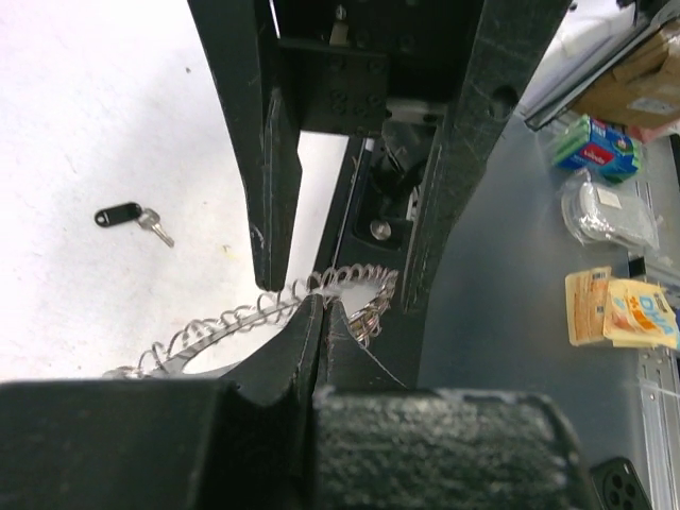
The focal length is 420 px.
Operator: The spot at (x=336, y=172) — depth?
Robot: 58.2 centimeters
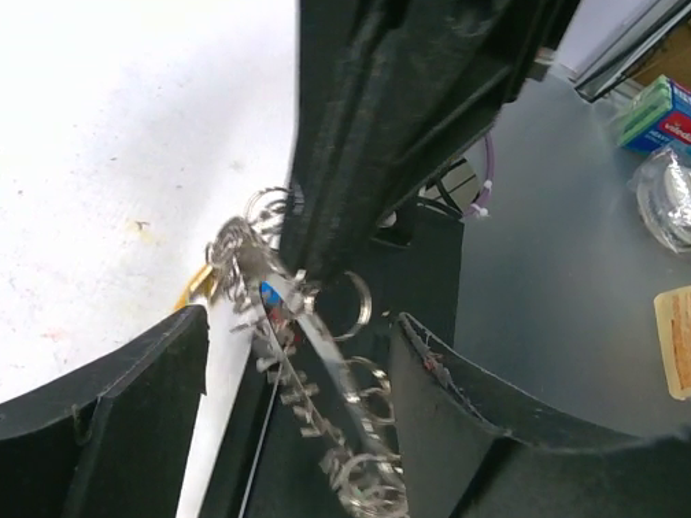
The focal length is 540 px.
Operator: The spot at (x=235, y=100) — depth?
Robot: 48.6 centimeters
